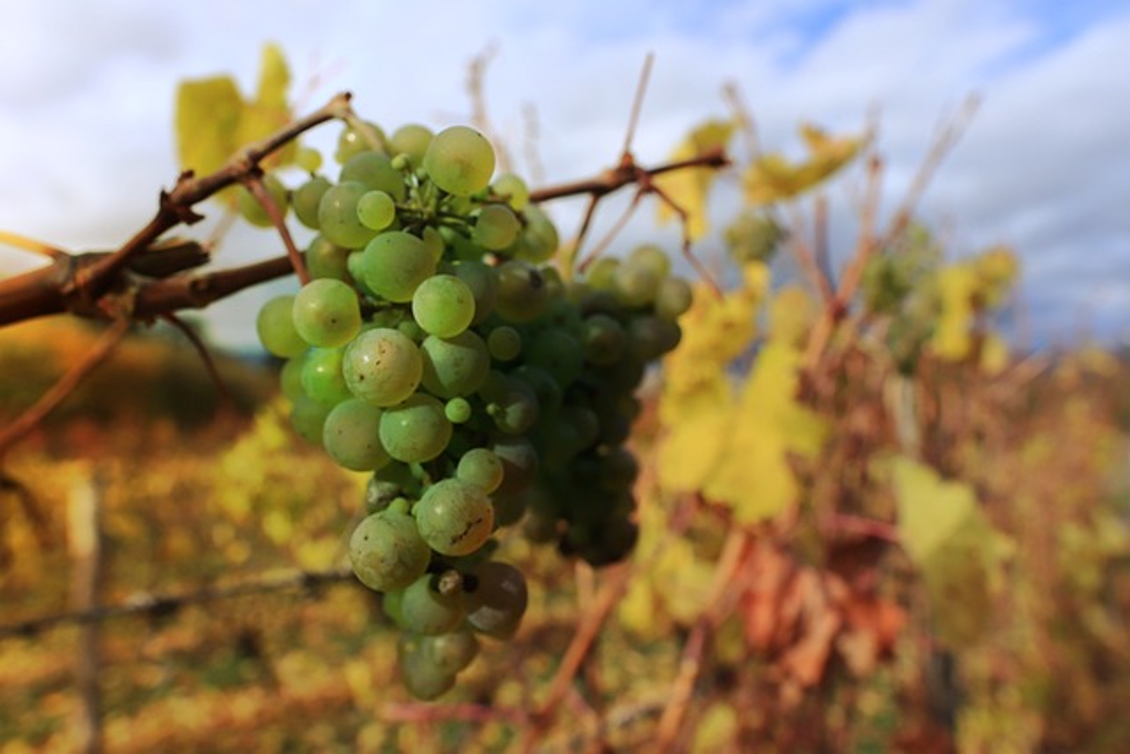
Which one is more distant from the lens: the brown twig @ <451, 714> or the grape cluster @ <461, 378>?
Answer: brown twig
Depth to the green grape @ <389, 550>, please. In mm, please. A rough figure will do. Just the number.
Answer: 181
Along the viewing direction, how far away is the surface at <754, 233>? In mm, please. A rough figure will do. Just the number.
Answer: 619
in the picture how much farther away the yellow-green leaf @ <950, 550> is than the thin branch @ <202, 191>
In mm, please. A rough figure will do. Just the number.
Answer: 309
